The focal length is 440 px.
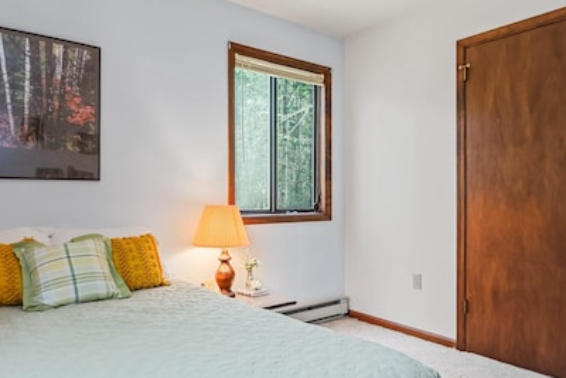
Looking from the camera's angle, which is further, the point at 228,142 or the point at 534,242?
the point at 228,142

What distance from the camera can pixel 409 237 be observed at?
3384 mm

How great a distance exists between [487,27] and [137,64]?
227 centimetres

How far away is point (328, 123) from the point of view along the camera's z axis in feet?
12.6

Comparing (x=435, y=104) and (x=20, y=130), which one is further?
(x=435, y=104)

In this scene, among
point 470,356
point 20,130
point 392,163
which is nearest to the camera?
point 20,130

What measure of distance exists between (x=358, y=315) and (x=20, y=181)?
8.98ft

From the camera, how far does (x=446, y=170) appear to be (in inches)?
123

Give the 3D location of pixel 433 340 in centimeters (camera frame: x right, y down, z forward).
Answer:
(110, 111, 317)

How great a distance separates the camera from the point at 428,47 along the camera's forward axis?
3.27m

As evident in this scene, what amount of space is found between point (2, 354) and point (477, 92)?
9.53 ft

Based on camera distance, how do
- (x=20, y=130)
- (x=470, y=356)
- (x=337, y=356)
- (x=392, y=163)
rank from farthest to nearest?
(x=392, y=163)
(x=470, y=356)
(x=20, y=130)
(x=337, y=356)

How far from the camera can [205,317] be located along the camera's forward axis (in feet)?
5.61

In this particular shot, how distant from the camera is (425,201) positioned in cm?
327

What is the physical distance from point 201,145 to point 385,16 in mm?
1759

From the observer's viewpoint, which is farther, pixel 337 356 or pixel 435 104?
pixel 435 104

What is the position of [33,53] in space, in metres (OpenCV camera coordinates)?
(-1.33, -0.72, 2.40)

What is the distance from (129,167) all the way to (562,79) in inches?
102

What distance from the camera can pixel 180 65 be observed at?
117 inches

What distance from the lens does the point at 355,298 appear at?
12.6 feet

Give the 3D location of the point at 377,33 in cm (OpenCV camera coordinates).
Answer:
(78, -128, 366)

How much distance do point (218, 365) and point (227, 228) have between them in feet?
5.38

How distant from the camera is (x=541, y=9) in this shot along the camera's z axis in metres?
2.63
